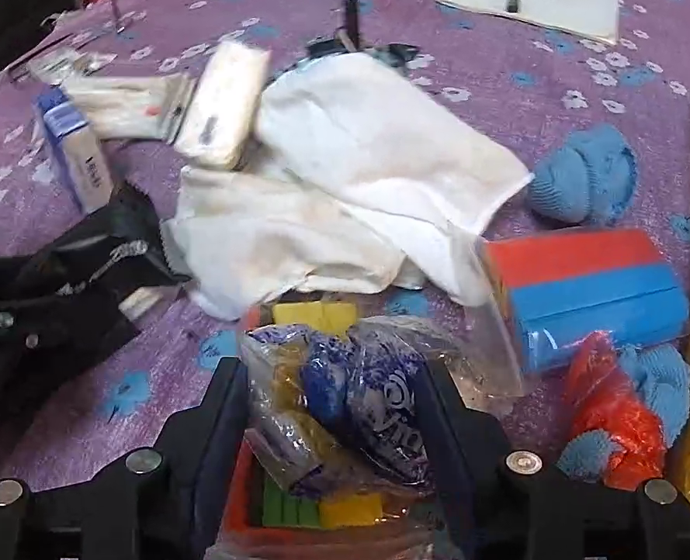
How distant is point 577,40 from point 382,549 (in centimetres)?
40.0

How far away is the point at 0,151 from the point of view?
0.301 m

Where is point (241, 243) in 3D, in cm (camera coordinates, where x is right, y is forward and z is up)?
(-3.8, 17.1, 1.3)

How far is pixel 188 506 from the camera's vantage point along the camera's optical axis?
0.069 m

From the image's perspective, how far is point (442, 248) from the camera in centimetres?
17.5

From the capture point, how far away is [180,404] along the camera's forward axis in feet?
0.558

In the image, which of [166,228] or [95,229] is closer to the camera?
[95,229]

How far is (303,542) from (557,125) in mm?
257

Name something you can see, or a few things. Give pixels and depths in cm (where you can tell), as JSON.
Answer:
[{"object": "clear blue-printed bag", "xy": [374, 401]}, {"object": "red-blue block", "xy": [591, 292], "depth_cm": 16.3}, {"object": "white cloth", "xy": [351, 176], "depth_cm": 17.5}, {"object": "blue knitted ball", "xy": [584, 176], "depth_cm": 17.6}]

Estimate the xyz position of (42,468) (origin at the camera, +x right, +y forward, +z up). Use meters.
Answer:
(-0.120, 0.153, -0.078)

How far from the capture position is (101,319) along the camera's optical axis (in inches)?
6.75

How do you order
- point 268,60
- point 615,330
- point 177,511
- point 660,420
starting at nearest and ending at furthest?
point 177,511 < point 660,420 < point 615,330 < point 268,60

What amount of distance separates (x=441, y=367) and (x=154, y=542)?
7.3cm

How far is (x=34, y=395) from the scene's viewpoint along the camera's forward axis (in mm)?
157

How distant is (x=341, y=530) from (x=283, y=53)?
0.327m

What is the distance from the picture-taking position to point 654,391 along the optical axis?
5.00 inches

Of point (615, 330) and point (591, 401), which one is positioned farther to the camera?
point (615, 330)

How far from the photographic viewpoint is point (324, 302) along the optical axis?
175 mm
